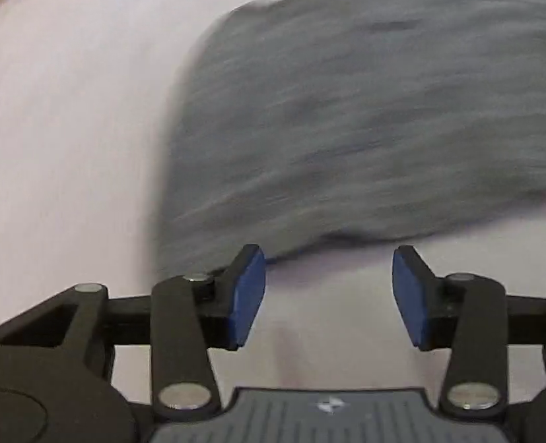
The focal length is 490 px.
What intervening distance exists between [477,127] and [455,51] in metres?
0.070

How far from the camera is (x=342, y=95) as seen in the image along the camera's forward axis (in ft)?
0.916

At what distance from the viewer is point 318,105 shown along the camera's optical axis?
0.282 m

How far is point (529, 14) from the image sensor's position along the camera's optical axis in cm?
26.5

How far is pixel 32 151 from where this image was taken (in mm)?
457

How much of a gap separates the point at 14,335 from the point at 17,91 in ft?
2.034

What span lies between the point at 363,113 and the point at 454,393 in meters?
0.216

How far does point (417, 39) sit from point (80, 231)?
26.5cm

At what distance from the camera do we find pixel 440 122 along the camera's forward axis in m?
0.236

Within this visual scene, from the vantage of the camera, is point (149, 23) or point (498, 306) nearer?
point (498, 306)

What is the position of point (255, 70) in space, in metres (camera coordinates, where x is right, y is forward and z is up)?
(-0.013, 0.332, 0.104)

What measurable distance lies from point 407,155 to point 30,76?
1.918ft

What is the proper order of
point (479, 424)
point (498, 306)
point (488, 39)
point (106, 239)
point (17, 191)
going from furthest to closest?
point (17, 191)
point (106, 239)
point (488, 39)
point (498, 306)
point (479, 424)

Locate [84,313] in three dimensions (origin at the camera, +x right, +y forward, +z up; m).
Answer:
(-0.036, 0.090, -0.019)

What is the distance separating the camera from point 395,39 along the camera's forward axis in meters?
0.295

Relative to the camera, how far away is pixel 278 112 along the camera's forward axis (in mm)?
292

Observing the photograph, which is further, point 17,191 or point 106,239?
point 17,191

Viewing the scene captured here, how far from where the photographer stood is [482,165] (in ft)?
0.692

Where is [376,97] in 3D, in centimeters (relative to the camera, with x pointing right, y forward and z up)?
(5.8, 26.7, 6.9)

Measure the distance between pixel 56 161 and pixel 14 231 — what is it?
8.7cm

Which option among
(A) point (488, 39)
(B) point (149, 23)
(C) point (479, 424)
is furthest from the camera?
(B) point (149, 23)

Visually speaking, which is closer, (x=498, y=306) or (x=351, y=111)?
(x=498, y=306)

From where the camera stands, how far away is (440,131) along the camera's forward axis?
0.764 ft
